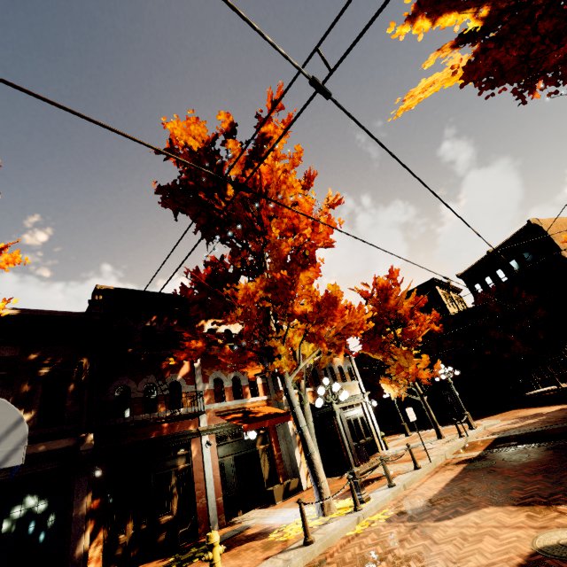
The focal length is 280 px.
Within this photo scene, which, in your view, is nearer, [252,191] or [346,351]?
[252,191]

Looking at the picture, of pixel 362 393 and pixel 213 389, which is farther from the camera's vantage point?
pixel 362 393

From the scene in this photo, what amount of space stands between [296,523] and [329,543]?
214 cm

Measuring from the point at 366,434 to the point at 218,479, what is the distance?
400 inches

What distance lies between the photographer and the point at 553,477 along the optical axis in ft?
22.5

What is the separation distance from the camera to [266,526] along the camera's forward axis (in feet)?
29.3

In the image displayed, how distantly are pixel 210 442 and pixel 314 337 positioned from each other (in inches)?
249

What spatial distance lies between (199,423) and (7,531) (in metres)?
5.86

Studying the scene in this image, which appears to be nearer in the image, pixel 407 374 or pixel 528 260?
pixel 407 374

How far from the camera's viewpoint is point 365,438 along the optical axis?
17.2 meters

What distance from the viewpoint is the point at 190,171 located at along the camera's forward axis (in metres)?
12.8

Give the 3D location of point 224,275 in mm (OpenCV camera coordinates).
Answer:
(-2242, -287, 10789)

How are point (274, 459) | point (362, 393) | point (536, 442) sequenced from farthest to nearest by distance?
point (362, 393), point (274, 459), point (536, 442)

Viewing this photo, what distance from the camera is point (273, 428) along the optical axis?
45.6ft

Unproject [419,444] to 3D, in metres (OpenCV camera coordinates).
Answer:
(7.66, 9.05, 15.96)

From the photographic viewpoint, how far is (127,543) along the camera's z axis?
28.7 feet

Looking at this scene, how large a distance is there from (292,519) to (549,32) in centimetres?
1342

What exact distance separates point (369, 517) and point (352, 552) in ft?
6.26

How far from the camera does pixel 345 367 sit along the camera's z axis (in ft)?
62.7

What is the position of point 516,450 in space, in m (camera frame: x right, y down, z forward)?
(8.19, 5.86, 9.95)

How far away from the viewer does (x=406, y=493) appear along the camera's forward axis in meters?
8.77

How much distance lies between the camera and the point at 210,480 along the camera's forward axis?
10836mm

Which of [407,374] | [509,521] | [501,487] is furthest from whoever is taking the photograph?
[407,374]
